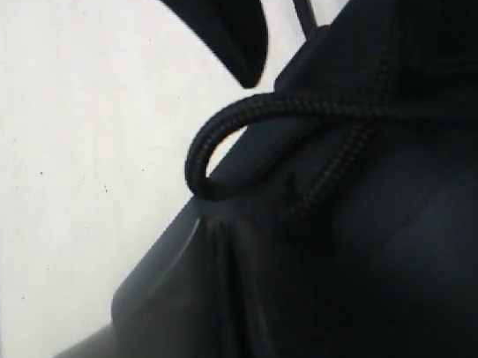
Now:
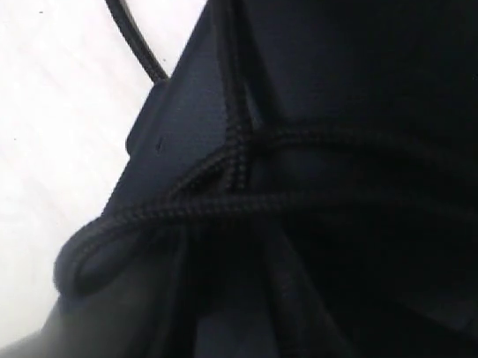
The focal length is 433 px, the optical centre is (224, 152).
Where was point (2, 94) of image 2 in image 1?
[176, 54]
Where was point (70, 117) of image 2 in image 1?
[226, 79]
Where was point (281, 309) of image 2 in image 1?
on the gripper
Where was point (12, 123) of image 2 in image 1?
[177, 79]
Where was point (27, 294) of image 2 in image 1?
[148, 233]
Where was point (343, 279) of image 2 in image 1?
on the gripper
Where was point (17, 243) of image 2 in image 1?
[152, 185]
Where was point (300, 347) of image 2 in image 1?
on the gripper
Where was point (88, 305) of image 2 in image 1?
on the gripper
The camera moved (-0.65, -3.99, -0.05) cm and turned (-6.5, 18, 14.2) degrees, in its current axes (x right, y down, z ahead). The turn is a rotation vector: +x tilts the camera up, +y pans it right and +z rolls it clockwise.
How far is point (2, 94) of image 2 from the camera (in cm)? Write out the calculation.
In image 1: (176, 54)
Lens distortion: small
Corrected for the turn = (176, 54) rotated by (6.5, -18, -14.2) degrees = (-8, 23)
Shift in y = 23 - 94 = -71 px
Pixels from centre = 23 - 152 = -129 px
Depth = (focal length * move down - pixels from centre * move ahead) / shift = (433 * (-3.99) - (-129) * (-0.05)) / (-71) = (-1727.67 - 6.45) / (-71) = -1734.12 / (-71) = 24.4 cm
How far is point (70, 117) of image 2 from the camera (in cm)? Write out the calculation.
In image 1: (226, 79)
Lens distortion: small
Corrected for the turn = (226, 79) rotated by (6.5, -18, -14.2) degrees = (58, 41)
Shift in y = 41 - 117 = -76 px
Pixels from centre = 41 - 152 = -111 px
Depth = (focal length * move down - pixels from centre * move ahead) / shift = (433 * (-3.99) - (-111) * (-0.05)) / (-76) = (-1727.67 - 5.55) / (-76) = -1733.22 / (-76) = 22.8 cm
